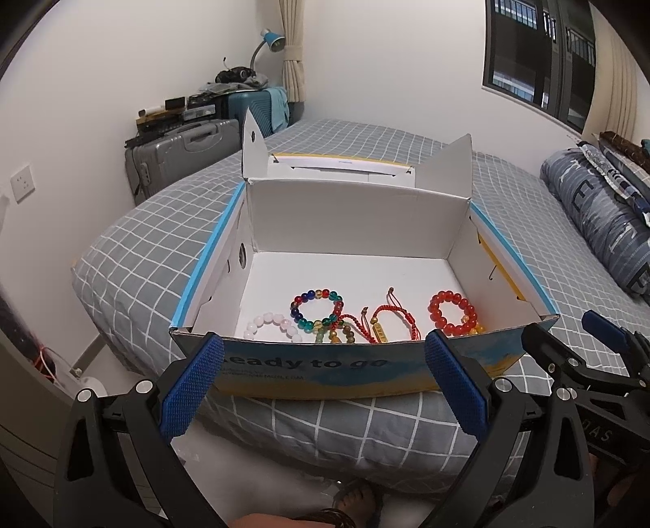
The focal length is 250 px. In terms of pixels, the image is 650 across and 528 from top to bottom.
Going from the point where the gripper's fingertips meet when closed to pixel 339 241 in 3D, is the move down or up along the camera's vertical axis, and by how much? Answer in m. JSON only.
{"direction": "up", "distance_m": 0.071}

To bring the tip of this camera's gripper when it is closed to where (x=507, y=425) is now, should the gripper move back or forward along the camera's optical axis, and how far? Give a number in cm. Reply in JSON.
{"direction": "back", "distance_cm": 8.5}

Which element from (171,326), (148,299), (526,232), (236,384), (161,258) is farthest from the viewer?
(526,232)

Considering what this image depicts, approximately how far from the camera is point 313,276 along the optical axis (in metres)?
0.344

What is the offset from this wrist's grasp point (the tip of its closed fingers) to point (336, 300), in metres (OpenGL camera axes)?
(0.017, -0.007, -0.173)

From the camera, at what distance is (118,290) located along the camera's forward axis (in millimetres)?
292

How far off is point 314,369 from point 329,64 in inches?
56.93

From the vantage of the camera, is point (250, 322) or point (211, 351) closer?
point (211, 351)

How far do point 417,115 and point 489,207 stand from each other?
721 mm

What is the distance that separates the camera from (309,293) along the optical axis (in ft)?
1.006

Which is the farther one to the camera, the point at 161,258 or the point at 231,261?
the point at 161,258

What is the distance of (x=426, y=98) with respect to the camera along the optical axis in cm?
98.2

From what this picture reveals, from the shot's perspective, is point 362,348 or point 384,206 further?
point 384,206

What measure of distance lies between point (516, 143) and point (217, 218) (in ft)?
4.695

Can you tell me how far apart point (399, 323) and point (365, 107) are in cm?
125.4

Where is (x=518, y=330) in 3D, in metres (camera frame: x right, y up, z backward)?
(0.162, -0.053, -0.154)

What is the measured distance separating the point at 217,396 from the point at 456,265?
0.388 meters

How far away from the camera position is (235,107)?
87.3 centimetres

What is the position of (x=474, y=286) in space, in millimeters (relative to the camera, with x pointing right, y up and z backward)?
(219, -30, -314)

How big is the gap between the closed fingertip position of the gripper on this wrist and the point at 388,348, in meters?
0.048

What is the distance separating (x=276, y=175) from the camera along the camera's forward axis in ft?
1.694

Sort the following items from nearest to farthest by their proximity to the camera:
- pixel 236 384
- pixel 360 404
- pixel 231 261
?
1. pixel 236 384
2. pixel 360 404
3. pixel 231 261

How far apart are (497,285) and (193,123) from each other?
41.67 inches

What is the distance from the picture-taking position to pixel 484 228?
289 millimetres

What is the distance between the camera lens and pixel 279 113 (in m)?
1.085

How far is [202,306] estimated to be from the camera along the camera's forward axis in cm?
17.7

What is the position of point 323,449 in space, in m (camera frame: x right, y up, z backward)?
(0.001, -0.191, -0.209)
